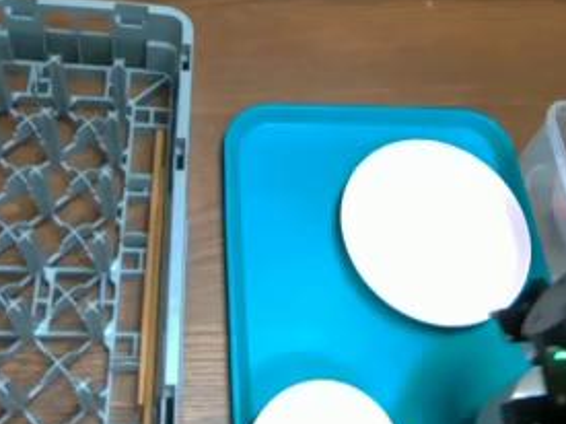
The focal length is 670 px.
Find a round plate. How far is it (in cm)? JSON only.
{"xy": [435, 223], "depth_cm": 64.2}
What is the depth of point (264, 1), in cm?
75.7
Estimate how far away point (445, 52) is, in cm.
76.7
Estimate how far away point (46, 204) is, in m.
0.550
